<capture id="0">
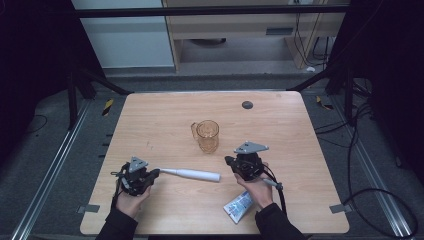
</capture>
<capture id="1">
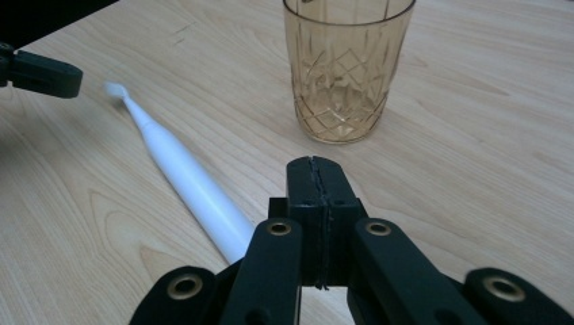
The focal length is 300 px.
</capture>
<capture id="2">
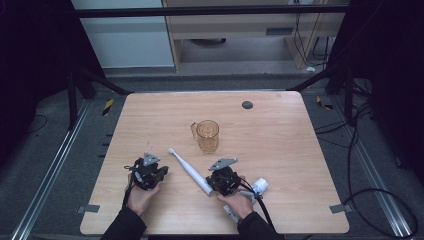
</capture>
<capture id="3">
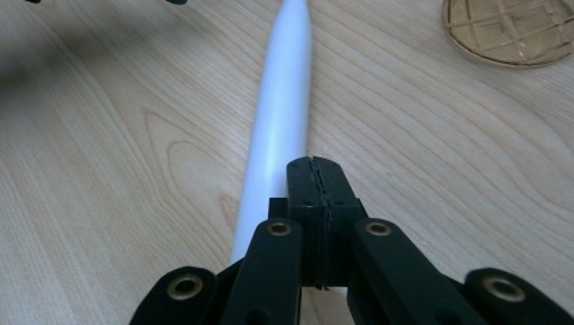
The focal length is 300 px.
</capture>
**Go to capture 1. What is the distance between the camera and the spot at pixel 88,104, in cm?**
29.0 cm

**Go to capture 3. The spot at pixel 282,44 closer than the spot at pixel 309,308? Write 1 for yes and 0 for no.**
0

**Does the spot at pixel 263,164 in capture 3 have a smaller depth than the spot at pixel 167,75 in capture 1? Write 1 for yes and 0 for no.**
1

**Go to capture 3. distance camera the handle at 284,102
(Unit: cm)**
13.2 cm

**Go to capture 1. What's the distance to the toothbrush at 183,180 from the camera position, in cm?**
20.1 cm

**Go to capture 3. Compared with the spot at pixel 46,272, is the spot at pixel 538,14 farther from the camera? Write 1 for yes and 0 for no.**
1

